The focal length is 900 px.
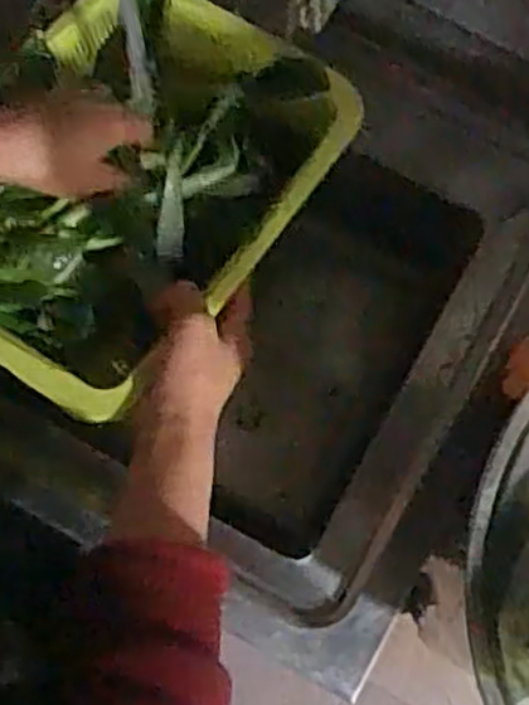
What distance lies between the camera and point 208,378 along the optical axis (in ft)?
1.835

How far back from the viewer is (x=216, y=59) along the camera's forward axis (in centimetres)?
68.5

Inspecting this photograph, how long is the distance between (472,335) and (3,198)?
367 millimetres

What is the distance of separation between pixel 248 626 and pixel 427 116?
1.370 feet

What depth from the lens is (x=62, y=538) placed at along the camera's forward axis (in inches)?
26.04

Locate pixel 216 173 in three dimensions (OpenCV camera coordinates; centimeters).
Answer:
(-3.5, -13.1, 65.2)

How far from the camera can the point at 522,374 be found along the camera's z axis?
1.712 feet

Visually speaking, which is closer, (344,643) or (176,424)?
(176,424)

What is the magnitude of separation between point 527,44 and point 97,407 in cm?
40.7

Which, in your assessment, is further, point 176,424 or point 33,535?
point 33,535

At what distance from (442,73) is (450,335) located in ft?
0.665

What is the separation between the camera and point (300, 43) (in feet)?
2.219

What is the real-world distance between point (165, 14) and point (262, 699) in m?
1.120

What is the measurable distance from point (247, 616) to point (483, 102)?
1.411 ft

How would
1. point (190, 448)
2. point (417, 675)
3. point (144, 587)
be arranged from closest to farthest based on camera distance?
point (144, 587)
point (190, 448)
point (417, 675)

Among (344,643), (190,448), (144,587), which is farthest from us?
(344,643)

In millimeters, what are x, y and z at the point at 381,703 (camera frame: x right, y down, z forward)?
(185, 556, 1435)

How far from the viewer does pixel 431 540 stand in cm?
66.0

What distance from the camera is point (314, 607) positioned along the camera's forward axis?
665 millimetres

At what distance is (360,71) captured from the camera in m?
0.694

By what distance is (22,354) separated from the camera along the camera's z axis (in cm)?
59.7

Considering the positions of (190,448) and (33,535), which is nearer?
(190,448)

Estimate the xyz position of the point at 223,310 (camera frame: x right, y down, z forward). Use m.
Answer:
(-0.028, -0.029, 0.610)
